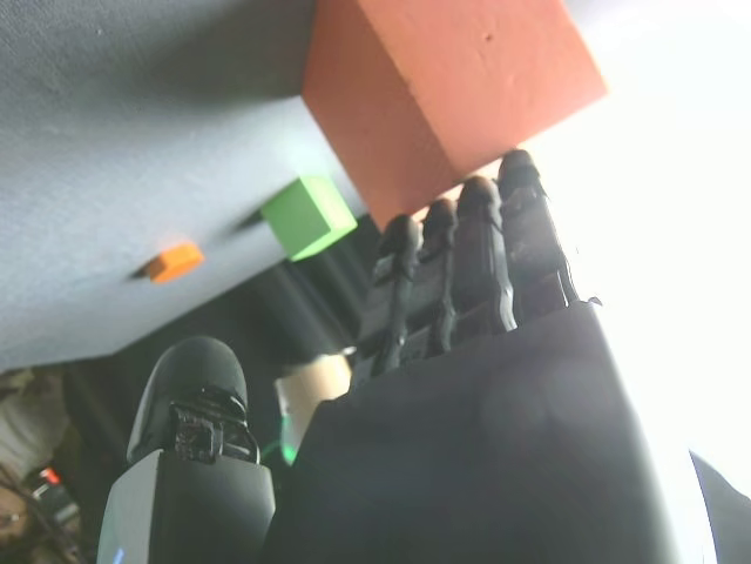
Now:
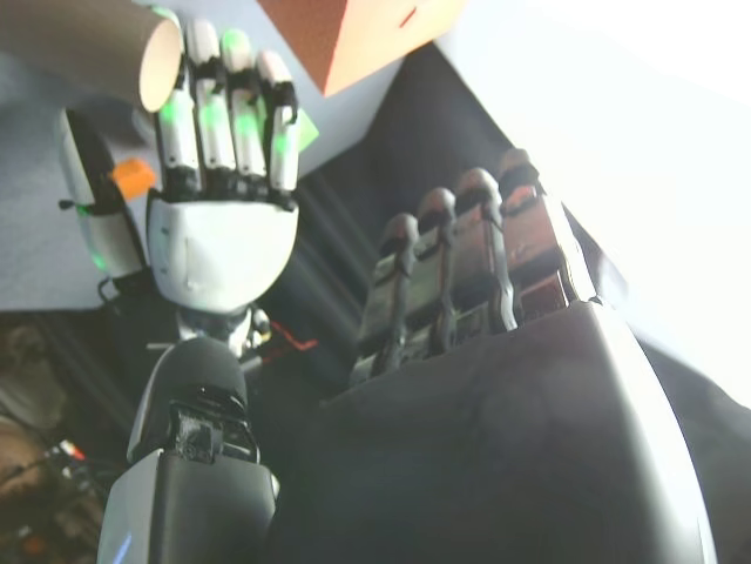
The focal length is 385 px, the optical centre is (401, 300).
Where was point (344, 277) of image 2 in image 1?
[355, 335]
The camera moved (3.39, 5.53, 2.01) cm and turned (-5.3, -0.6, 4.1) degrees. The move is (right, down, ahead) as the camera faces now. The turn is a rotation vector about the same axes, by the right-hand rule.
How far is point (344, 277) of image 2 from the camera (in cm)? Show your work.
Match in image 1: (355, 335)
Lens distortion: small
With the camera's turn undone = (355, 335) rotated by (5.3, 0.6, -4.1) degrees = (361, 302)
Disparity in y = 302 - 277 = 25 px
Pixels from centre = 302 - 300 = 2 px
Depth = (focal length * move down - pixels from centre * move ahead) / disparity = (385 * 5.53 - 2 * 2.01) / 25 = (2129.05 - 4.02) / 25 = 2125.03 / 25 = 85.0 cm
